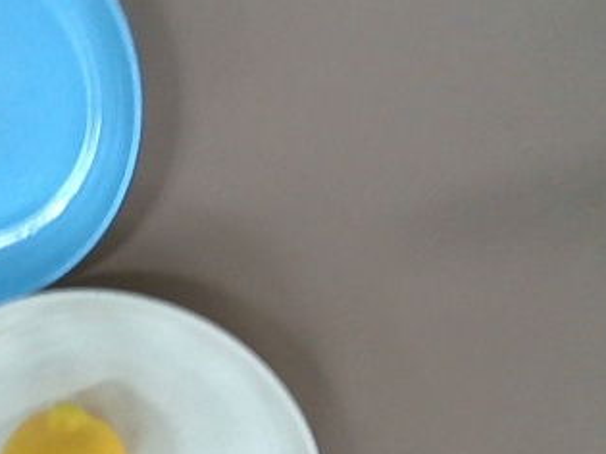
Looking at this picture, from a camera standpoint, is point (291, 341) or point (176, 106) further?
point (291, 341)

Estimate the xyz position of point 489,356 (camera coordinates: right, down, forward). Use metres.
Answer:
(0.089, 0.063, 0.376)

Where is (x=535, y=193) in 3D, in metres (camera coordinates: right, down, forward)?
(0.104, -0.015, 0.355)

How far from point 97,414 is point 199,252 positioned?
0.10 metres

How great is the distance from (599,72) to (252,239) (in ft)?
0.56

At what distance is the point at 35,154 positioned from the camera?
13.06 inches

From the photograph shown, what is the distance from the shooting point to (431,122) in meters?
0.34

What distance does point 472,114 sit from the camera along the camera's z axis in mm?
345

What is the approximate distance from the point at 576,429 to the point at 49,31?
0.32 m

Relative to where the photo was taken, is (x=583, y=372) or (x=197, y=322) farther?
(x=583, y=372)

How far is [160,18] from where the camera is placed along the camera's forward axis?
1.075 ft

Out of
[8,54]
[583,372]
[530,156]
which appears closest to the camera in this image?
[8,54]

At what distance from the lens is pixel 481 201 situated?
355mm

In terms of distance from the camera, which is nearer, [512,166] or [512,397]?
[512,166]

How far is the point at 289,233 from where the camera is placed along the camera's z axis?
35.6cm

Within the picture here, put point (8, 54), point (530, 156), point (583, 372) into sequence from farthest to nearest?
1. point (583, 372)
2. point (530, 156)
3. point (8, 54)

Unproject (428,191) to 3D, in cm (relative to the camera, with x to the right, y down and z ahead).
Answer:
(5.6, -1.6, 35.3)

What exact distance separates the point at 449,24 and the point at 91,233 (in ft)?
0.59

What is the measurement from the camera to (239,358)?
0.34 meters

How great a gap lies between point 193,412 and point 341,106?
0.16 metres

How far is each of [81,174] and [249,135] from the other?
7.9 centimetres

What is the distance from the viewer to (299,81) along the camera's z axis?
33.8 cm

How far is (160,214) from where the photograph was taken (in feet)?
1.15
